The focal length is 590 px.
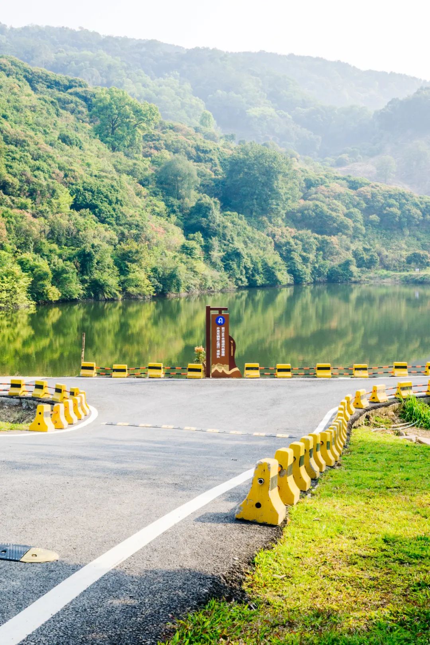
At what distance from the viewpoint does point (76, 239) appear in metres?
63.9

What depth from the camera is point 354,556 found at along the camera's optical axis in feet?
18.5

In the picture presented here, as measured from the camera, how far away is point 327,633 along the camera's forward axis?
4.19 metres

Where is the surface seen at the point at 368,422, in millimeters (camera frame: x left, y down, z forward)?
(-4497, 2926, 17188)

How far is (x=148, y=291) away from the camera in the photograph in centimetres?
6875

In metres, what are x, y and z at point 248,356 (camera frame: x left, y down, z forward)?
(-1.88, 1.91, 33.31)

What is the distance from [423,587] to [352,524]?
1.64 metres

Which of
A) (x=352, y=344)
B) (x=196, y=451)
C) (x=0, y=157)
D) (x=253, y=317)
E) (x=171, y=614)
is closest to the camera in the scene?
(x=171, y=614)

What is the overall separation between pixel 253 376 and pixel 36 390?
29.5 feet

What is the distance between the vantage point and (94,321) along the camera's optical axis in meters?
46.8

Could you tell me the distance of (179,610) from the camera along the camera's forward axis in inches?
175

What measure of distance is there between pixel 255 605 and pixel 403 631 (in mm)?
1119

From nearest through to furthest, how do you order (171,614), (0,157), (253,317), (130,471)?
(171,614)
(130,471)
(253,317)
(0,157)

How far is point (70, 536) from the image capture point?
583 centimetres

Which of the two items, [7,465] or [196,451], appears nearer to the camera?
[7,465]

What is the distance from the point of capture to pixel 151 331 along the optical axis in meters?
42.4

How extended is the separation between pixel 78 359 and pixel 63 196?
42.7m

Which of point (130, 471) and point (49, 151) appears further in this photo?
point (49, 151)

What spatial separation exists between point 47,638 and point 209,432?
10147mm

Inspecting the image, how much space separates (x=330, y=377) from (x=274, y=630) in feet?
66.9

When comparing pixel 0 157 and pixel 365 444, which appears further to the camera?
pixel 0 157

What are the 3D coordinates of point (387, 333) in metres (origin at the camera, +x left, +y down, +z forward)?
(-13.00, 0.79, 44.31)

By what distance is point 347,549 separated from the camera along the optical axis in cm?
579
